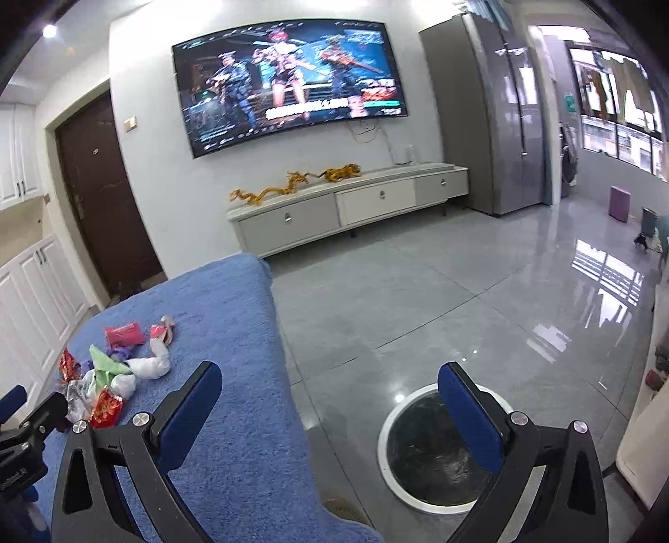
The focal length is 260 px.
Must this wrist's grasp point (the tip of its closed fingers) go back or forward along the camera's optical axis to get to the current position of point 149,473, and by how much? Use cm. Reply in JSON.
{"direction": "back", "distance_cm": 8.8}

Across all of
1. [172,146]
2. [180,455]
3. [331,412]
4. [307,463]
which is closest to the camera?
[180,455]

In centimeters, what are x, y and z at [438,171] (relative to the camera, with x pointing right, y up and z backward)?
(82.2, 91.3, -168.4)

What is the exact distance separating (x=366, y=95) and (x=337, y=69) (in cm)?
28.6

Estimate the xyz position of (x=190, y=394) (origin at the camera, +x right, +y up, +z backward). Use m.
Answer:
(-0.054, -0.040, -0.083)

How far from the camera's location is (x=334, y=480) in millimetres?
519

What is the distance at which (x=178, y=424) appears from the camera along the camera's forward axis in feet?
0.231

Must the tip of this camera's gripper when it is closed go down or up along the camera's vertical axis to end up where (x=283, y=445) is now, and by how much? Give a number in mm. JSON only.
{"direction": "down", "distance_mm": 97}

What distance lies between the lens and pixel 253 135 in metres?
1.323

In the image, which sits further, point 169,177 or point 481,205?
point 481,205

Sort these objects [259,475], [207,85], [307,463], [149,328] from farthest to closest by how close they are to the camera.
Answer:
[207,85] → [149,328] → [307,463] → [259,475]

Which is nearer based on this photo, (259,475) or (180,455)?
(180,455)

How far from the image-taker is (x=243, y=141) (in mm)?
1325

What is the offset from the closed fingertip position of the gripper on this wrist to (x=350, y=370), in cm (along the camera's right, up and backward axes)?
(6.5, -23.0, -70.3)

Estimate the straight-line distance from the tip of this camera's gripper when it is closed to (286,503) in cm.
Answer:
13.0

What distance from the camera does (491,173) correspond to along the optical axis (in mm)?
1543

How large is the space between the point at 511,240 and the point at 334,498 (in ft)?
5.617

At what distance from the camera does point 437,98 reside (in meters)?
1.609

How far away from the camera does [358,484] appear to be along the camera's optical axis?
19.69 inches

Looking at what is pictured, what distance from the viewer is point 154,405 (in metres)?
0.240

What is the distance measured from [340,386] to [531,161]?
96.11 inches

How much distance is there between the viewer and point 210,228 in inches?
61.87

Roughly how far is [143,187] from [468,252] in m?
2.089

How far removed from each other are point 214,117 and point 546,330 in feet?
6.591

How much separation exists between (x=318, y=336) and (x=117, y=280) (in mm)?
2305

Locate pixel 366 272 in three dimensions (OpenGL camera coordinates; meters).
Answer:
(0.193, 0.097, -1.354)

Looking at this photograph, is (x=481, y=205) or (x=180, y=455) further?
(x=481, y=205)
